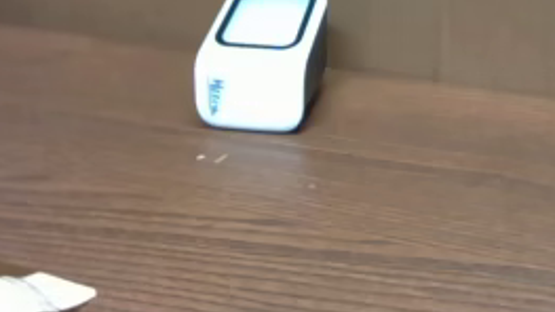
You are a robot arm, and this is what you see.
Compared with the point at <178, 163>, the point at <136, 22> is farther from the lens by 25cm.
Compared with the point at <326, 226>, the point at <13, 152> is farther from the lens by 12cm.
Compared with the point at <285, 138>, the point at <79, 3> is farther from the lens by 25cm.
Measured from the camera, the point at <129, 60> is 73cm away.
